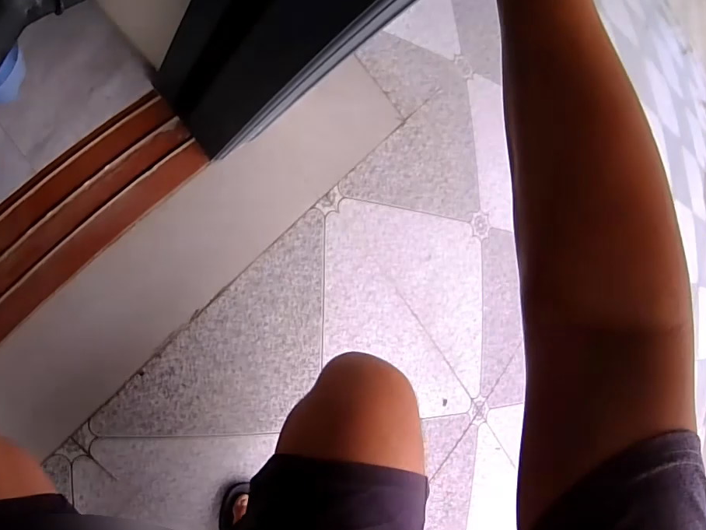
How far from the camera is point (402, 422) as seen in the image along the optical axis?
1.589 feet

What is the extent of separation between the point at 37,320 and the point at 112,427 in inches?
7.81

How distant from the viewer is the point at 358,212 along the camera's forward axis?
0.91 m

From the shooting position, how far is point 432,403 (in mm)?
962

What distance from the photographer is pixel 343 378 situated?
49.6 centimetres

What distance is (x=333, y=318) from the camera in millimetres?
859

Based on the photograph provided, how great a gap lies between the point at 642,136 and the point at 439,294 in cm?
80.6

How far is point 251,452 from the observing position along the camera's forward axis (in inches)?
29.13

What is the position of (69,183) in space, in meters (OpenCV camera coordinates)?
(-0.411, -0.127, 0.609)

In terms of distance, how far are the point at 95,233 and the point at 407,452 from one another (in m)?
0.52

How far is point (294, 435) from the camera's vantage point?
1.624 feet

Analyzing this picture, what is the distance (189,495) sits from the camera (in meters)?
0.67

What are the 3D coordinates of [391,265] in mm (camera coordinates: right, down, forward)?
(76, 1, 941)

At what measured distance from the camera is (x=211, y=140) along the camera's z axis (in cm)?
70.5

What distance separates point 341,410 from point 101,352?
0.39 metres

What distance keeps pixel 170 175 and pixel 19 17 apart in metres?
0.50

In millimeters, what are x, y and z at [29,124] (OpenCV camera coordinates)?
(-472, -222, 576)
